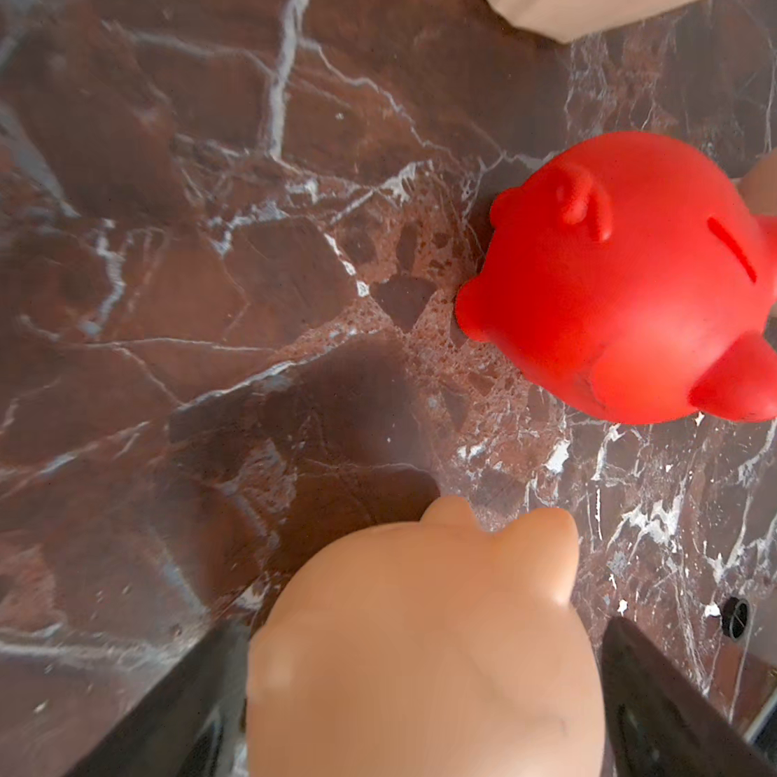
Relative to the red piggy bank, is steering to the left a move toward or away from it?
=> Away from.
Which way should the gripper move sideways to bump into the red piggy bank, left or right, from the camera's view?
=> Right.
